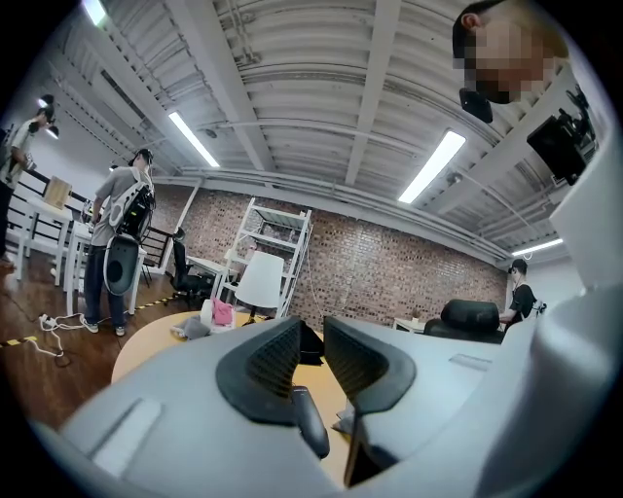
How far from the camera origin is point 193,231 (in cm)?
314.3

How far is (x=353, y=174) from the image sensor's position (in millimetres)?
2187

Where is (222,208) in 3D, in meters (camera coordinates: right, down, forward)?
(-2.131, -1.002, 3.209)

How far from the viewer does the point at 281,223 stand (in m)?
2.757

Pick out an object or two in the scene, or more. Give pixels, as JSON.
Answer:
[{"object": "handset", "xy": [311, 431]}]

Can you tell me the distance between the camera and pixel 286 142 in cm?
215.0

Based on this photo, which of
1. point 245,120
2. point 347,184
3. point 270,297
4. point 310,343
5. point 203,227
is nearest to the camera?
point 270,297

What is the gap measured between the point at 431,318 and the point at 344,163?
3.506 metres

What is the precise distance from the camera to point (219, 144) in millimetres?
2429

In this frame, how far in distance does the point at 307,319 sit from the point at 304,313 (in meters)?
0.121

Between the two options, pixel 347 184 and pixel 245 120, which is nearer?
pixel 245 120

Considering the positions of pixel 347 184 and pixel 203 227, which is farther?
pixel 203 227

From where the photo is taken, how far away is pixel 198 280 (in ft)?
6.755

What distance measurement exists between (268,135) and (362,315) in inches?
142.30

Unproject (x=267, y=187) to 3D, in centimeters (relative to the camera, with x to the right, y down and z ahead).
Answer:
(-97.5, -143.6, 314.8)

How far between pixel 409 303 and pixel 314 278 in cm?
195.0

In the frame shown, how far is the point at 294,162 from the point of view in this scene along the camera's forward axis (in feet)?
8.656

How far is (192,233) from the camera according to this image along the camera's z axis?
10.279 feet
